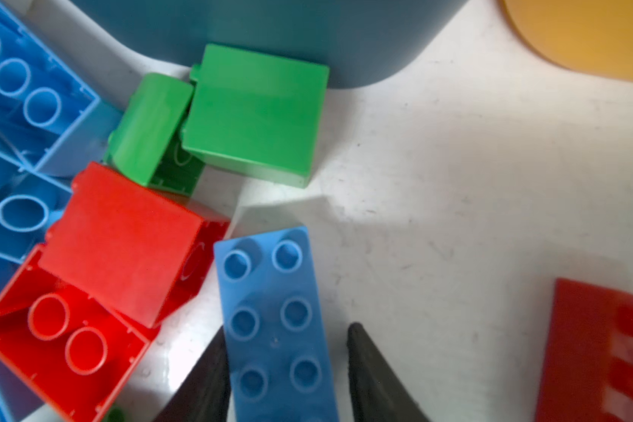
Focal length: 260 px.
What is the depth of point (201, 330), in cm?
9.9
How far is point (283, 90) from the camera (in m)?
0.075
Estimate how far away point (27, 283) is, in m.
0.081
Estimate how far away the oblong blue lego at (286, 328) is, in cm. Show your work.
Actual size ≈ 3.0 cm
Edges: (225, 337), (322, 324)
Size in the image = √((322 − 225)² + (337 − 324)²) = 98 px
Distance = focal length × actual size / size in the image = 260 × 3.0 / 98 = 8.0 cm
